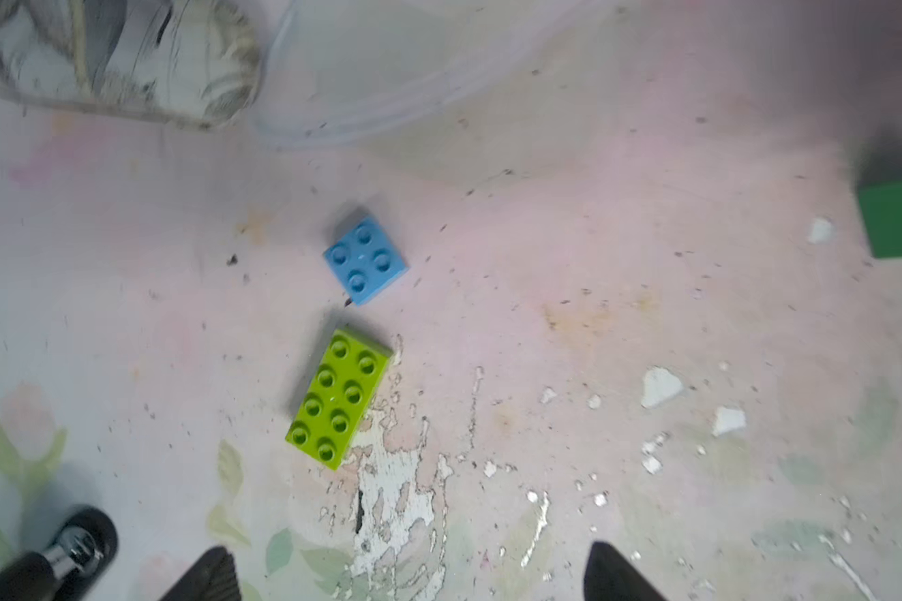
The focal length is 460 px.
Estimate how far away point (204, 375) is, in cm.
27.8
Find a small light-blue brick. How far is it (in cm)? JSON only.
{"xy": [366, 259], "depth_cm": 24.2}
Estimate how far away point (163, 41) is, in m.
0.242
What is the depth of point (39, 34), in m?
0.252
